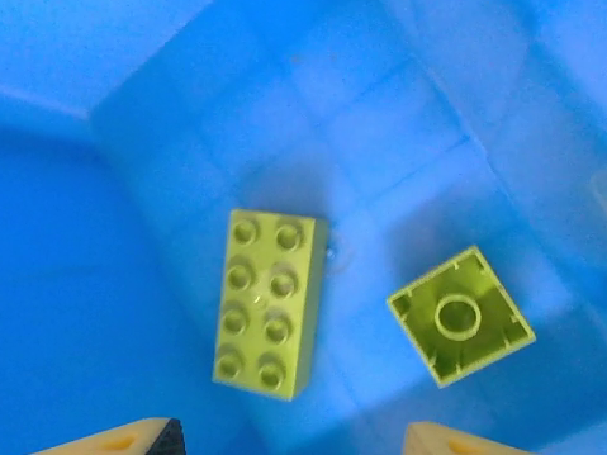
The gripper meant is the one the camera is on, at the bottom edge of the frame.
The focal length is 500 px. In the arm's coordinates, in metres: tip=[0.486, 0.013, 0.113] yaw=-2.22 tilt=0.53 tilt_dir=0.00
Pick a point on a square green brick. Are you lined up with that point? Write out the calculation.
Square green brick: at (460, 314)
Where the gripper would land: (377, 344)
Offset right in the image ≈ 0.030 m
Offset up in the image ≈ 0.015 m
Image right, in the arm's axes = (cos(yaw), sin(yaw)) = (cos(-2.22), sin(-2.22)) = (-0.605, -0.797)
Image up, in the arm's axes = (-sin(yaw), cos(yaw)) = (0.797, -0.605)
Move = offset right * image right + offset up * image up = 0.030 * (-0.605, -0.797) + 0.015 * (0.797, -0.605) = (-0.006, -0.033) m
Target = tip + move = (0.486, 0.013) + (-0.006, -0.033) = (0.480, -0.020) m
Distance to move = sqrt((-0.006)^2 + (-0.033)^2) = 0.034 m
Lined up (within 0.02 m)? 0.034 >= 0.02, so no
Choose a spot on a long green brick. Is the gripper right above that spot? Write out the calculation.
Long green brick: at (268, 304)
Where the gripper would land: (377, 344)
Offset right in the image ≈ -0.037 m
Offset up in the image ≈ 0.014 m
Image right, in the arm's axes = (cos(yaw), sin(yaw)) = (cos(-2.22), sin(-2.22)) = (-0.605, -0.797)
Image up, in the arm's axes = (-sin(yaw), cos(yaw)) = (0.797, -0.605)
Move = offset right * image right + offset up * image up = -0.037 * (-0.605, -0.797) + 0.014 * (0.797, -0.605) = (0.034, 0.021) m
Target = tip + move = (0.486, 0.013) + (0.034, 0.021) = (0.520, 0.034) m
Distance to move = sqrt(0.034^2 + 0.021^2) = 0.040 m
Lined up (within 0.02 m)? 0.040 >= 0.02, so no
